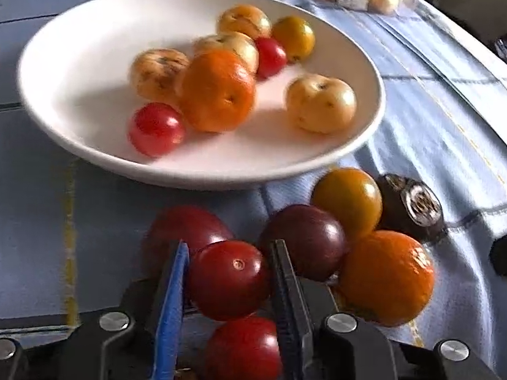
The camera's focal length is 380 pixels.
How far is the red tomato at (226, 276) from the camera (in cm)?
12.0
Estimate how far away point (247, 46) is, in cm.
24.3
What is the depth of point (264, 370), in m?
0.121
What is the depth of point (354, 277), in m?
0.143
